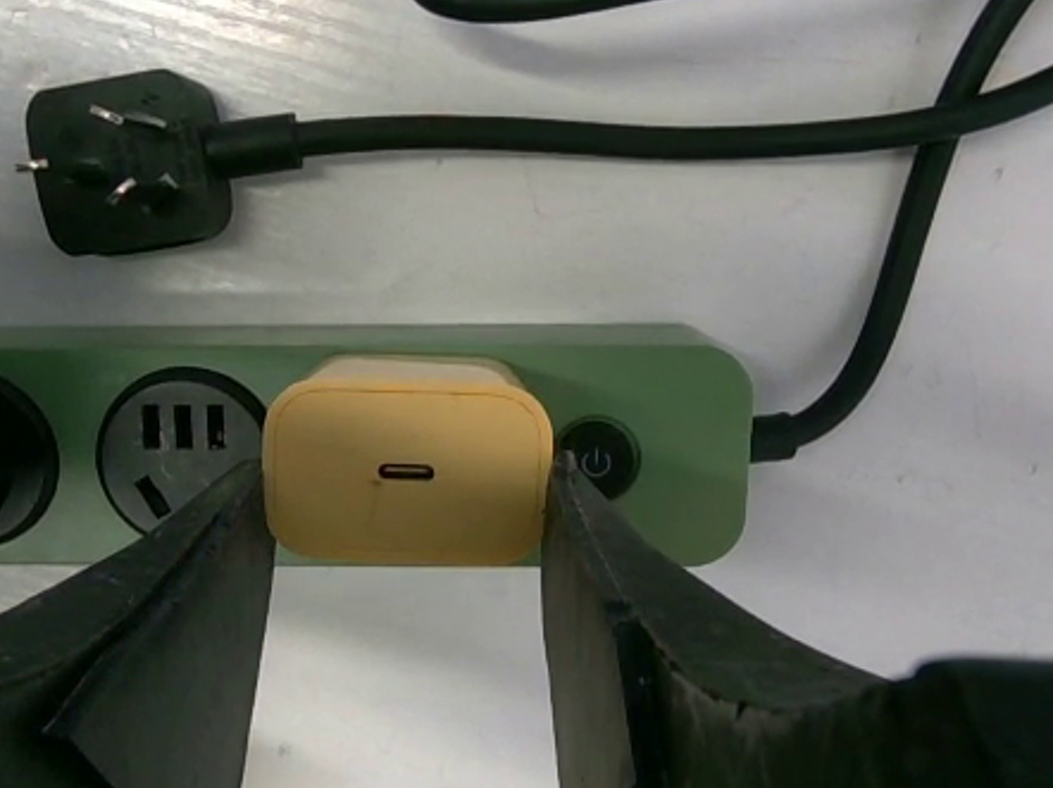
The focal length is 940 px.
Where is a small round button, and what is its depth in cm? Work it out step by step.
Position in the image: (601, 443)
Opposite edges: (576, 422), (633, 479)
Apparent size = √((633 - 576)² + (479 - 422)²) = 81 px
True size ≈ 1.6 cm
Depth = focal length × true size / apparent size = 940 × 1.6 / 81 = 18.6 cm
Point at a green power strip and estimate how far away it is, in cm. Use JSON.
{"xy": [653, 379], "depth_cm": 18.2}
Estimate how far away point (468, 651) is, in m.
0.226
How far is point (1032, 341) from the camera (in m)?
0.207
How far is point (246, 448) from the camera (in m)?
0.183
